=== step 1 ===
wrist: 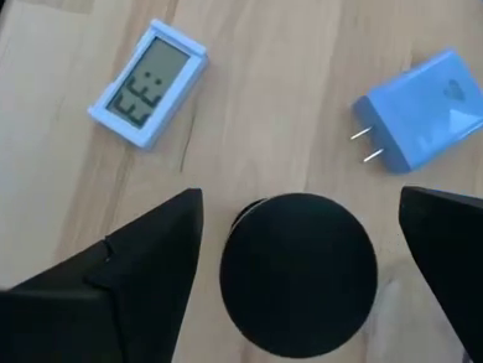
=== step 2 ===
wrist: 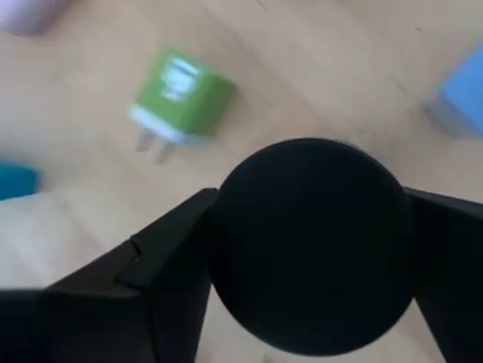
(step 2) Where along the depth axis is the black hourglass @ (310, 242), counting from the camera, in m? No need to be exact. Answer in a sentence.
Its depth is about 0.08 m.
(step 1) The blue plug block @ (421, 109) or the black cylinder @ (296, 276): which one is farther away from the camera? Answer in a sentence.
I'd go with the blue plug block.
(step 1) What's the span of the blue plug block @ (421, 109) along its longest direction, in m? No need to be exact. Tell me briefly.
Estimated 0.06 m.
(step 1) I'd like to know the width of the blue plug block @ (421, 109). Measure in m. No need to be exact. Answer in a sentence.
I'd say 0.04 m.
